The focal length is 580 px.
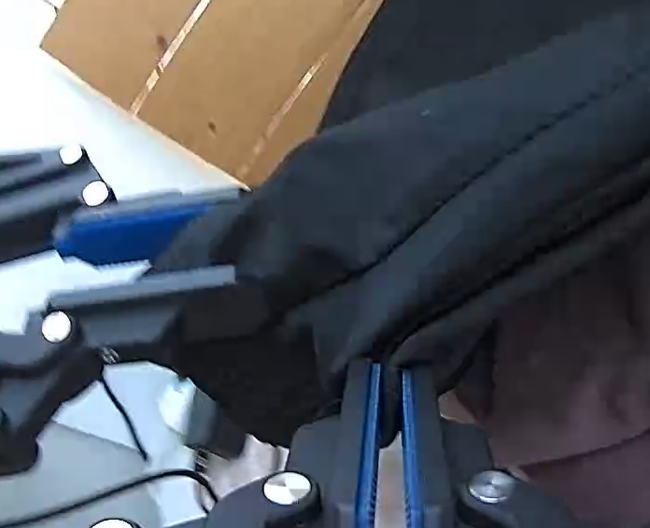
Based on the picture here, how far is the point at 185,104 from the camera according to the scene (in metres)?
0.41

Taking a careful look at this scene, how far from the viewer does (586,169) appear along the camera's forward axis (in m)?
0.09

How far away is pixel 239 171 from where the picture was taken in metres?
0.41

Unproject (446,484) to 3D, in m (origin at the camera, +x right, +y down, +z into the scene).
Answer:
(0.016, 0.031, 0.074)

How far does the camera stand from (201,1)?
376 millimetres

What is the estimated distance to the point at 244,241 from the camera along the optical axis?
0.14m

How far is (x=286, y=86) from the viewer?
1.347 feet

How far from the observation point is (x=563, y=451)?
0.430ft

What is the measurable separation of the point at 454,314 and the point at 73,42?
1.245 ft

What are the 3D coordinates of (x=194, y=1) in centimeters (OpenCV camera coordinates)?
(-9.8, -18.6, 37.6)

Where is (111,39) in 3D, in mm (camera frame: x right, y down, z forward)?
(-160, -160, 377)

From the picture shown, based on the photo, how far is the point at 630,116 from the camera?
8.8cm

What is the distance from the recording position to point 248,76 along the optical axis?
40.4 centimetres
